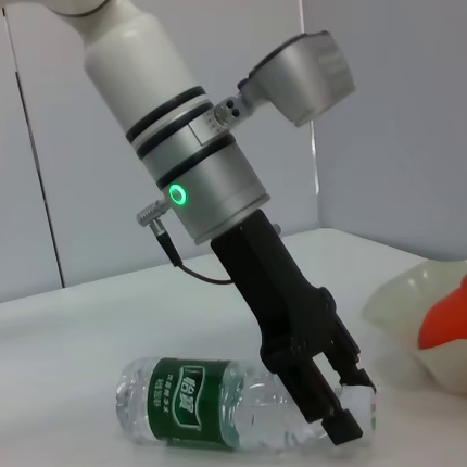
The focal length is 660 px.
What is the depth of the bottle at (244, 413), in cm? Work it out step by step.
Physical size ≈ 5.8 cm
Edge pixels: (243, 448), (248, 362)
Apparent size = √((248 - 243)² + (448 - 362)²) = 86 px
Depth = focal length · physical size / apparent size = 660 · 5.8 / 86 = 44.5 cm
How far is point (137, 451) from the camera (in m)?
0.49
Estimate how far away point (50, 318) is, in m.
0.80
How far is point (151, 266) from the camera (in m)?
0.95
